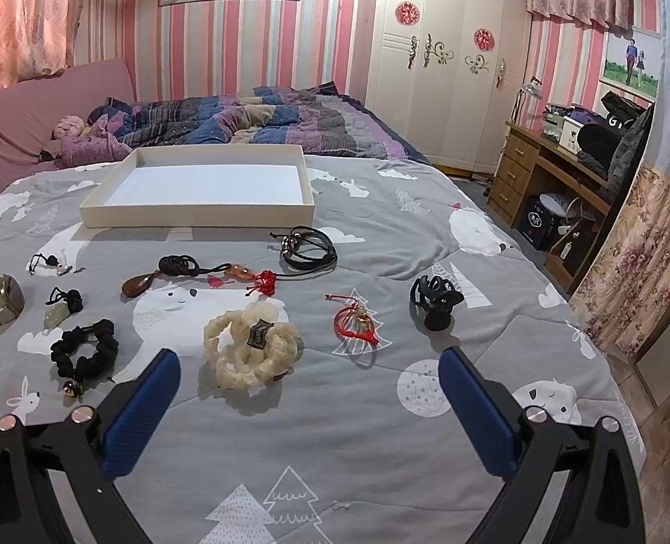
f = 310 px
**Let me know whether the surface at (367, 362) is farther from the camera than 0.1 m. Answer yes or no.**
yes

**depth from camera for the surface at (436, 4)
A rough figure will do.**
The estimated depth of the surface at (436, 4) from the camera is 1.7 m.

**How far into the scene is the surface at (166, 95), counting from the camera? A rough figure will do.**
The surface at (166, 95) lies at roughly 2.4 m from the camera.

**If you measured from the camera, would the surface at (402, 392) or the surface at (206, 86) be closer?**
Depth-wise, of the surface at (402, 392) and the surface at (206, 86), the nearer is the surface at (402, 392).

